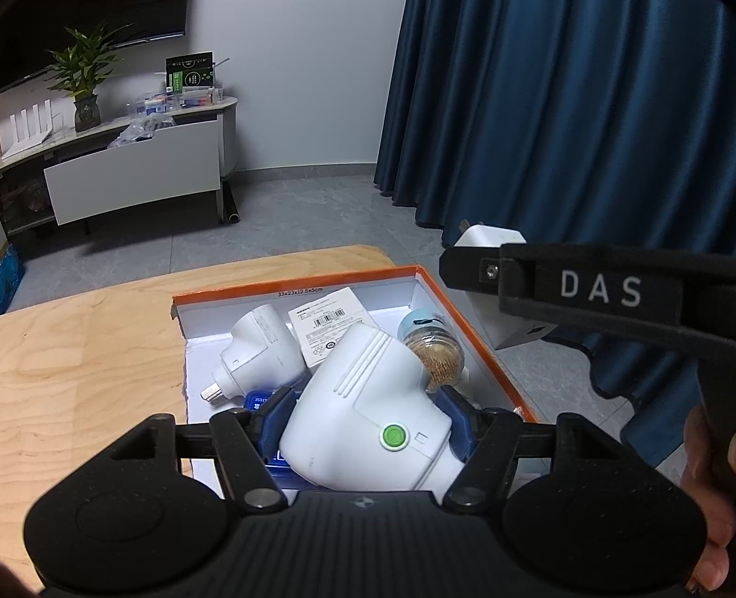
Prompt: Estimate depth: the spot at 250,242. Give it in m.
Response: 1.15 metres or so.

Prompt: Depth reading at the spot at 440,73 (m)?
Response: Around 1.15 metres.

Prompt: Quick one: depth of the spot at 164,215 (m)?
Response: About 1.23 metres.

